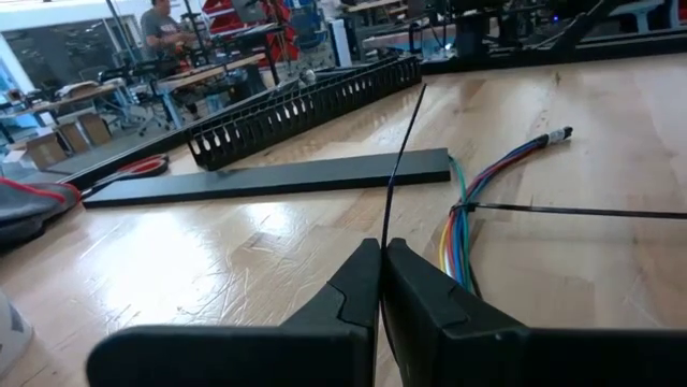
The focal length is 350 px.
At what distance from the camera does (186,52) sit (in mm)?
3521

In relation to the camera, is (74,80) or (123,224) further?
(74,80)

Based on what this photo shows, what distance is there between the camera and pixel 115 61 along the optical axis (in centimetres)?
369.0

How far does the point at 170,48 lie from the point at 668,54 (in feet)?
12.897

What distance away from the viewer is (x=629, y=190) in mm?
226

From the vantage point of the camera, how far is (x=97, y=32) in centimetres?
358.5

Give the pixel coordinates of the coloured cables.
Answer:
(471,199)

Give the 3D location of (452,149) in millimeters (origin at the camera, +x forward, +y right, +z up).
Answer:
(337, 103, 45)

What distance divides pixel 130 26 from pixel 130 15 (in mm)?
102

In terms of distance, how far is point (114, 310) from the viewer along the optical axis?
22.2 centimetres

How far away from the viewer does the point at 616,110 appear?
0.345 m

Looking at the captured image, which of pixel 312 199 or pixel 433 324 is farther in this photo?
pixel 312 199

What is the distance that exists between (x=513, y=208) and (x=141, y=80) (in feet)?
13.768

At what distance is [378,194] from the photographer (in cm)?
28.9

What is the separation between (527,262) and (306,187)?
0.191 m

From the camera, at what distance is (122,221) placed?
13.37 inches

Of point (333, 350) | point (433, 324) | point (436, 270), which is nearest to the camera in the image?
point (333, 350)

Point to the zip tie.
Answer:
(399, 151)

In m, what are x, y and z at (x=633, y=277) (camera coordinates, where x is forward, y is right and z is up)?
(0.166, 0.139, -0.039)
